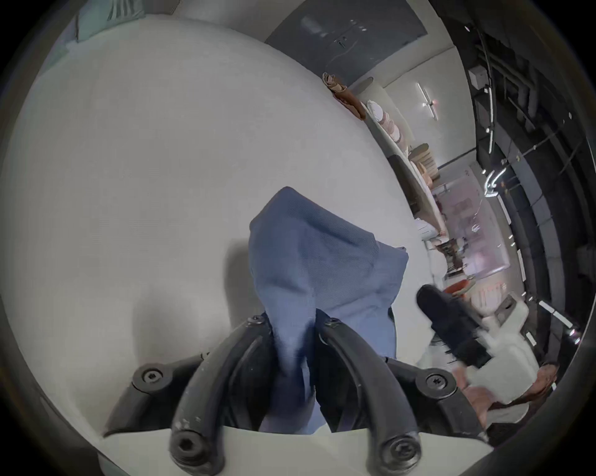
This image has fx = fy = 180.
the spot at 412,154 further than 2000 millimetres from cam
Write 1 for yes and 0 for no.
1

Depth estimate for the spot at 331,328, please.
about 80 millimetres

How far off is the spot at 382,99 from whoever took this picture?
about 2044 millimetres

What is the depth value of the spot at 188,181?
about 136 millimetres

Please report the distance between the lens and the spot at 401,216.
about 552 millimetres

